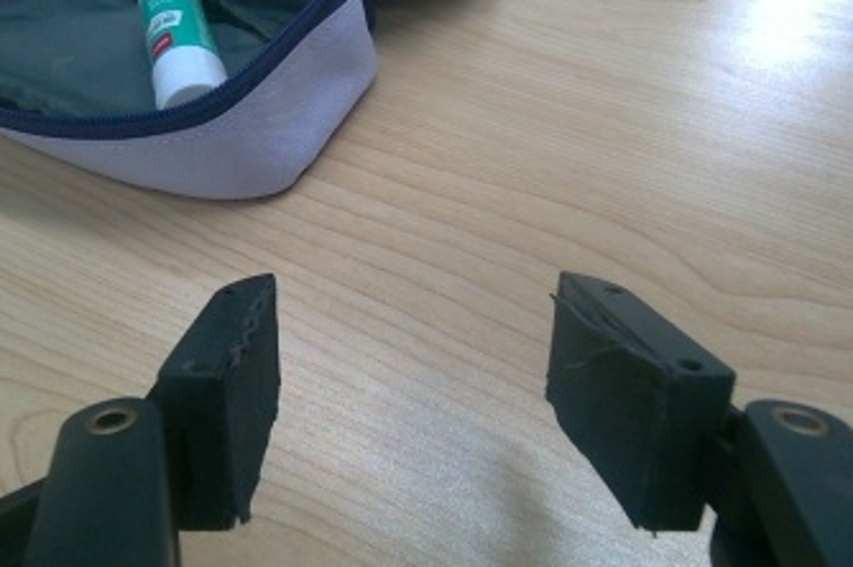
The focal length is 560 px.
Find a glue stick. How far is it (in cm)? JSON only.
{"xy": [187, 67], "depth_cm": 18.3}
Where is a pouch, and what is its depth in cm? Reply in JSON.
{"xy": [14, 47], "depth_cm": 23.9}
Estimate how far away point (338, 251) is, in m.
0.171
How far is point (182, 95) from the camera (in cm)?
17.8
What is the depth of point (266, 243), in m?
0.175
